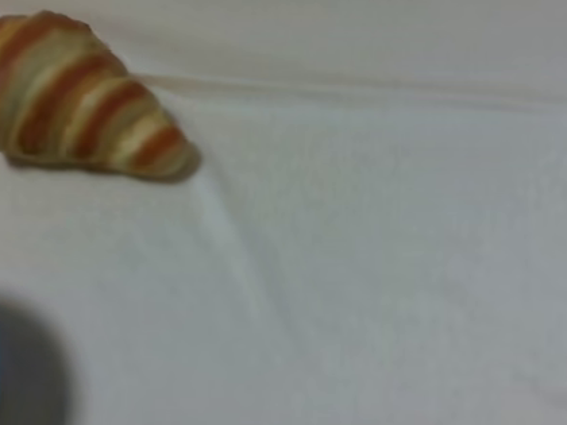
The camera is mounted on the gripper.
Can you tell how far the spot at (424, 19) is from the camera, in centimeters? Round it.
49 cm.
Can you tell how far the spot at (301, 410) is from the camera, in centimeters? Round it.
40 cm.
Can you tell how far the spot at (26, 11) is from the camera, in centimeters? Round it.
47 cm.
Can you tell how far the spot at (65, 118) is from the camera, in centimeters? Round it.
40 cm.
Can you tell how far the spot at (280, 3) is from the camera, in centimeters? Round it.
49 cm.
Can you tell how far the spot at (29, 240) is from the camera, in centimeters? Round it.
42 cm.
